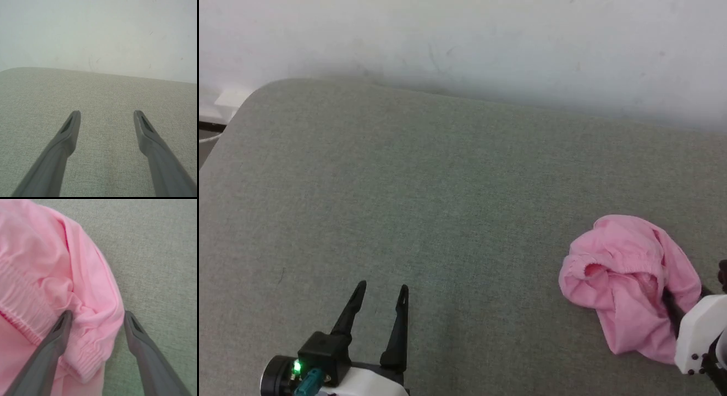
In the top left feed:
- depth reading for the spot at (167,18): 47.4 centimeters
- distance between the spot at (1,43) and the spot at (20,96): 46.4 centimeters
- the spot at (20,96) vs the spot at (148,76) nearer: The spot at (20,96)
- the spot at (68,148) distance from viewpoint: 8.4 centimeters
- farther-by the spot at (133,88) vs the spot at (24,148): 15.1 centimeters
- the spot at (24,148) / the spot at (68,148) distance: 15.7 centimeters
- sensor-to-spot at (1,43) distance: 62.4 centimeters
